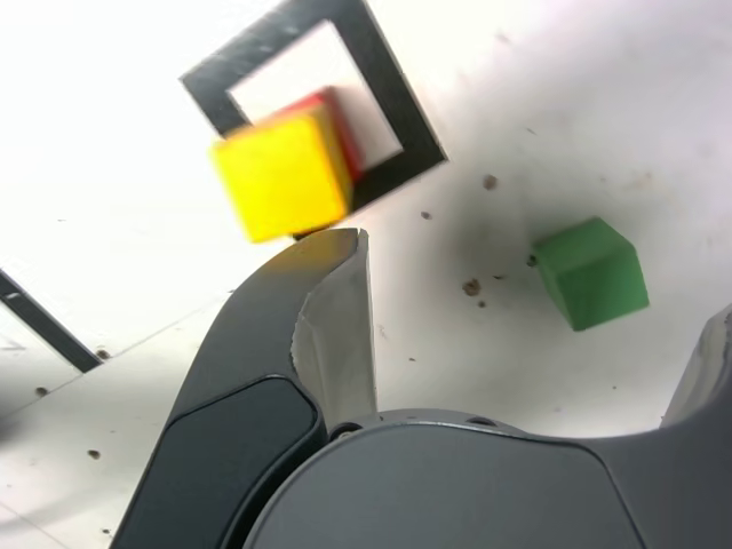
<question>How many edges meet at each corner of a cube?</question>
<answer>Three edges</answer>
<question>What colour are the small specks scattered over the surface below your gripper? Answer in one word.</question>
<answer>Brown</answer>
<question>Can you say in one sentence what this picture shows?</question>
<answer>A dark grey gripper is held over a white surface with a yellow block, a red block partly hidden by it, and a separate green block.</answer>
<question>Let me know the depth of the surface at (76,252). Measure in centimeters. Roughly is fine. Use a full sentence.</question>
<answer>The depth of the surface at (76,252) is 27 centimetres.</answer>
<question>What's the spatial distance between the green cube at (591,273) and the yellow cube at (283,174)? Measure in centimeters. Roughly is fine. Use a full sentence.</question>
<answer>A string stretched from the green cube at (591,273) to the yellow cube at (283,174) would measure 16 centimetres.</answer>
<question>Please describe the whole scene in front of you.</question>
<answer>Your dark grey gripper fills the bottom of the view, above a white surface dotted with small dark specks. A yellow block overlaps a red one at a thick black four-sided outline, and a green block sits by itself on the right. Part of another black strip shows at the left edge.</answer>
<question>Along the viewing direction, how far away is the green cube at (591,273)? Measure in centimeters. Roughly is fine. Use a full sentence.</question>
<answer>The depth of the green cube at (591,273) is 22 centimetres.</answer>
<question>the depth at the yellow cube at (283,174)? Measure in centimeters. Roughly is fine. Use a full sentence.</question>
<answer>In this image, the depth of the yellow cube at (283,174) is roughly 16 centimetres.</answer>
